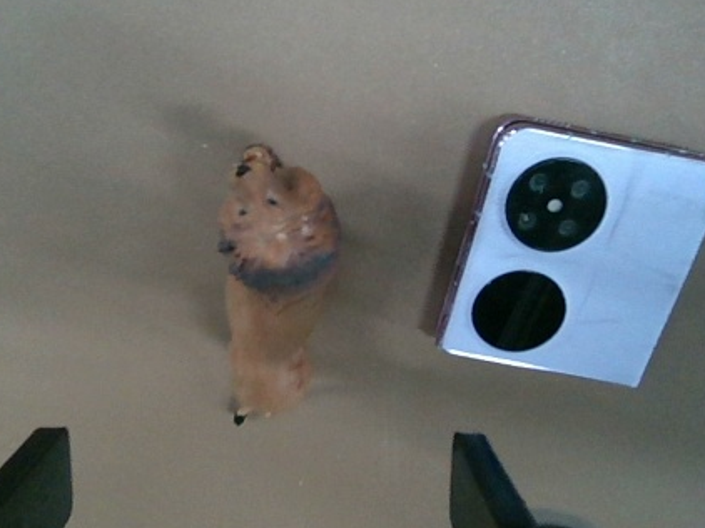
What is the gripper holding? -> Nothing
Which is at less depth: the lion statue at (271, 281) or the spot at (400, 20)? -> the lion statue at (271, 281)
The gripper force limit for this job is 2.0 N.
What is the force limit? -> The gripper force limit is 2.0 N.
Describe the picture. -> A tan and brown animal figurine with a dark band lies on a plain brownish surface beside a whitish folding phone, with two dark gripper fingers at the bottom edge.
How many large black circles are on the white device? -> There are two large black circles on it.
